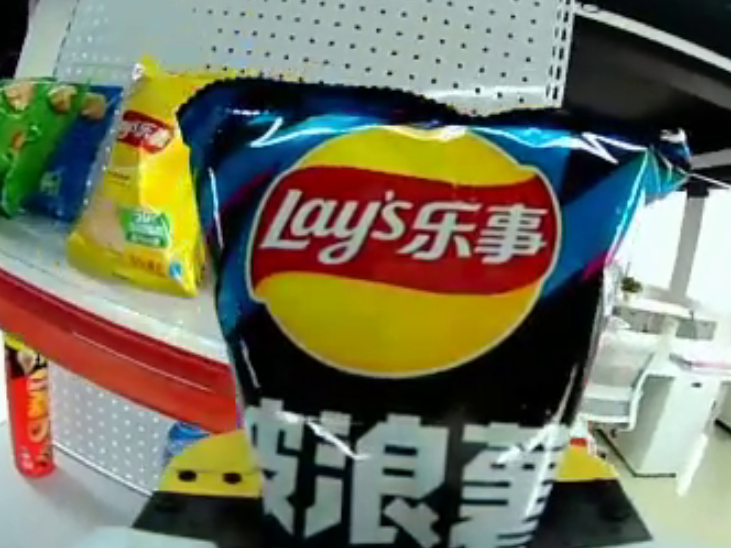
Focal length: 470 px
Query: Looking at this photo, what's the depth of the spot at pixel (694, 254)? Round it. Tell me briefly.
Result: Looks like 14ft.
Query: how far is it the dark blue chip bag at (399, 320) to the spot at pixel (131, 199)
Round it. Tell me briefly.
Result: Looks like 1ft.
Query: Now find how far the spot at pixel (694, 254) is from the spot at pixel (602, 9). Round it. Tell me briefly.
Result: Estimated: 12ft.
